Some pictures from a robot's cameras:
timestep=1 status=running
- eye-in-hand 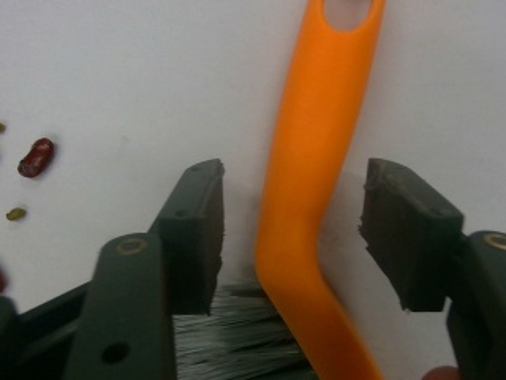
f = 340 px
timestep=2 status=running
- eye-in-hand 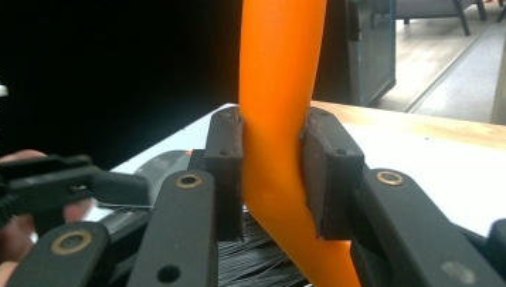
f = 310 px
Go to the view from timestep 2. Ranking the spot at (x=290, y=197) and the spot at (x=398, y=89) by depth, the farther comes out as the spot at (x=398, y=89).
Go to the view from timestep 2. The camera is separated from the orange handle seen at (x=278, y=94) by 8.8 cm.
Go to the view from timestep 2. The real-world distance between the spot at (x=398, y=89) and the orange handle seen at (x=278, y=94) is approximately 217.2 cm.
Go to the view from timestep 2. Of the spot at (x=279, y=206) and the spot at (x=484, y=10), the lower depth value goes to the spot at (x=279, y=206).
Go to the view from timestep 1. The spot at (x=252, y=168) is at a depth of 12.0 cm.
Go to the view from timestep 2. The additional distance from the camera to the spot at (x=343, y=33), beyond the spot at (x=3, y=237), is 122.1 cm.
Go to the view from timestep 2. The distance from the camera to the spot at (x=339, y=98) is 156.2 cm.
